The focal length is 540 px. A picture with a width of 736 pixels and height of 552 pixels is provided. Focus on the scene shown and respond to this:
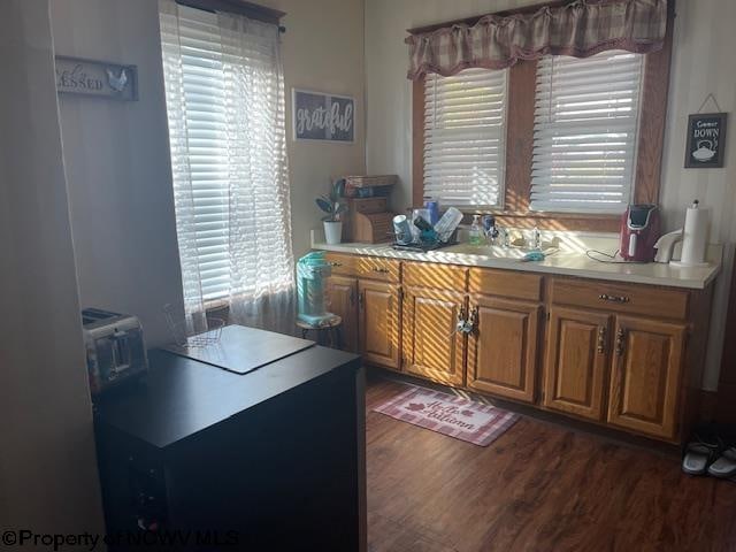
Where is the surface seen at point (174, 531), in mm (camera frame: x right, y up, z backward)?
(-434, -572, -1208)

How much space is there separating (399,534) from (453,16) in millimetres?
3059

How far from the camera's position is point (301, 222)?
363 centimetres

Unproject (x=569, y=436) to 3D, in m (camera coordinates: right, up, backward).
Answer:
(1.07, -0.85, -2.87)

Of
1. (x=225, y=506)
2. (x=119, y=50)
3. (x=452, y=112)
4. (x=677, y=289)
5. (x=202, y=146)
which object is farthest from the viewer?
(x=452, y=112)

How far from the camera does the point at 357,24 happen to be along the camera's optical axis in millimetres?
3867

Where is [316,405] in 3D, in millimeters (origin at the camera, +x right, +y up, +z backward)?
(-149, -378, -1577)

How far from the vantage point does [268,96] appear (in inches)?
127

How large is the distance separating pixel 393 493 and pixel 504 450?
678 mm

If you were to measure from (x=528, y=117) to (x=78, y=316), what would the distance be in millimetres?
2811

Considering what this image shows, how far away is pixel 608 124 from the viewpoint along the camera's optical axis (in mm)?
3025

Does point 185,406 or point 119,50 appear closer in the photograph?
point 185,406

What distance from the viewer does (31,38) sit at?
1.14 metres

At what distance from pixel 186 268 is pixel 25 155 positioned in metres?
1.72

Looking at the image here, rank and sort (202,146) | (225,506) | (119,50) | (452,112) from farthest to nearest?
(452,112) → (202,146) → (119,50) → (225,506)

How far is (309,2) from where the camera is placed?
3488 mm

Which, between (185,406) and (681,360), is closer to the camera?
(185,406)

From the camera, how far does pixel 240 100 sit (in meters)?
3.07

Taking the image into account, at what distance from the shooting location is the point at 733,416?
9.39 feet

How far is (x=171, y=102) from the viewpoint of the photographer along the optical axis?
2707mm

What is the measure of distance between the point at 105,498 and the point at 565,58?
3093mm

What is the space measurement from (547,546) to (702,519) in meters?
0.69
